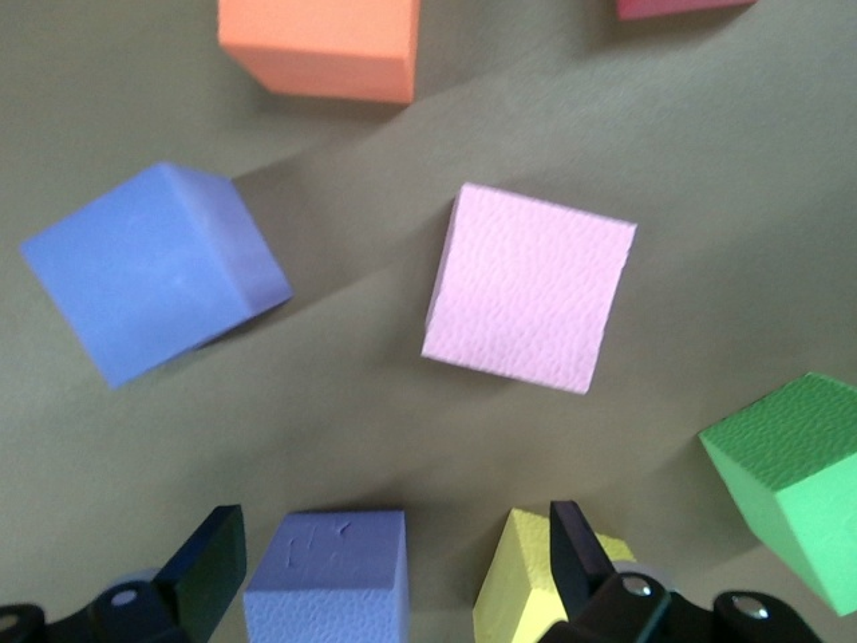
> Would swinging the camera left bring the green cube at 784,454 closer to the middle of the image?
No
> A list of the two items meant to run from left to right was accidentally written right to left. Which item heads that mistaken list, the yellow block at 518,606 or the purple block at 328,583?
The yellow block
> Keeping the purple block at 328,583 visible while masking the yellow block at 518,606, from which side of the image should a card slide in: right or left?
Right
